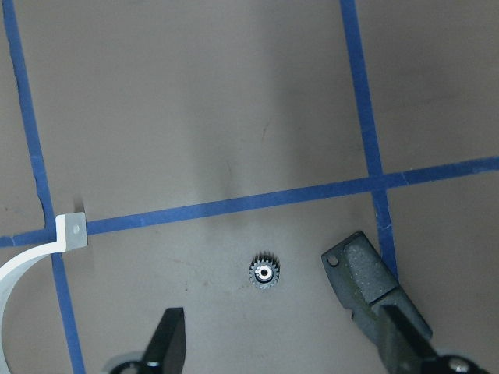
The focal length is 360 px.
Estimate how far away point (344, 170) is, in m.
0.254
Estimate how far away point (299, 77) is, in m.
0.253
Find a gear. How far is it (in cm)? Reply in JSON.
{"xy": [263, 269], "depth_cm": 25.6}
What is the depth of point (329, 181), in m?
0.255
